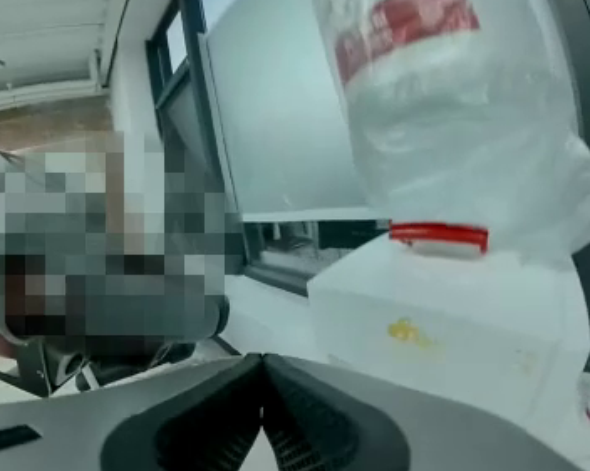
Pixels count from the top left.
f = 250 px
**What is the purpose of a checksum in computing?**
A checksum is used to detect errors in data that has been stored or transmitted.

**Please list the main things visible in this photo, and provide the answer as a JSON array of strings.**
["gripper", "plastic bag", "clip-like strip", "box-like object", "window", "wall", "ceiling"]

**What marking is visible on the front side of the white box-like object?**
There is an irregular yellow mark on its front side.

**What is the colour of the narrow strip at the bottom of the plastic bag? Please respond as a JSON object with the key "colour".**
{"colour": "red"}

**Out of point <196, 34> and the white box at <458, 312>, which one is the farther away?**
point <196, 34>

